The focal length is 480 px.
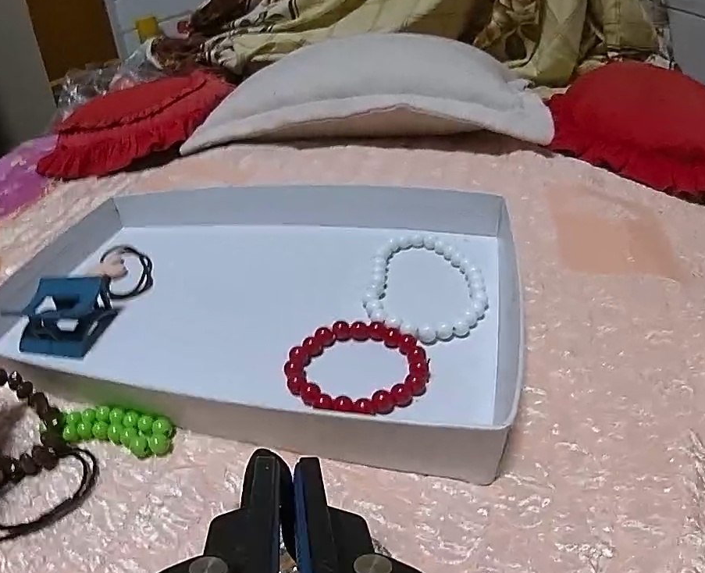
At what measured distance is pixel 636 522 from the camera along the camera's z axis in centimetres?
14.8

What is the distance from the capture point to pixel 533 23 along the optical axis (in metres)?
0.879

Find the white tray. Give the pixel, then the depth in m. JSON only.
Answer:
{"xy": [349, 429], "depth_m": 0.173}

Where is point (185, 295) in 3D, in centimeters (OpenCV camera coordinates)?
(-10.7, 0.5, 29.8)

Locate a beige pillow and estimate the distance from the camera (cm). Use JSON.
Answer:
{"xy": [372, 101], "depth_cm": 48.7}

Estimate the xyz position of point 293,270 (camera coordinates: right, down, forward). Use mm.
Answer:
(-38, -10, 312)

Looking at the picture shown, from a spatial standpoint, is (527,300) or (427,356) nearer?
(427,356)

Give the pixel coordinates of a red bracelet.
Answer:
(357, 367)

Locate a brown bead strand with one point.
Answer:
(29, 398)

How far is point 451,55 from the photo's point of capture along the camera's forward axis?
50.7cm

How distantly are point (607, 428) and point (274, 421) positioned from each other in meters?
0.147

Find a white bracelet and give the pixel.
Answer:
[427,289]

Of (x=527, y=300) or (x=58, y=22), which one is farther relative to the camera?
(x=58, y=22)

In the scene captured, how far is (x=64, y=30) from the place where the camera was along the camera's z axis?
3.968 feet

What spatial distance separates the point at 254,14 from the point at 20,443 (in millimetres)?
1115

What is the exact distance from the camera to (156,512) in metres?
0.167

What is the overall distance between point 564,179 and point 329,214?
0.222 meters

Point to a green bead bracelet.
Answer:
[115, 425]

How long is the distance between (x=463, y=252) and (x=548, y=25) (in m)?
0.860

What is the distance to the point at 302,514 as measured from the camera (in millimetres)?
92

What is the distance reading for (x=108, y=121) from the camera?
57.6 centimetres

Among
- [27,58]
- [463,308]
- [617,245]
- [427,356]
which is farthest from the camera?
[27,58]

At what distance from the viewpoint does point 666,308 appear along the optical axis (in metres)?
0.253
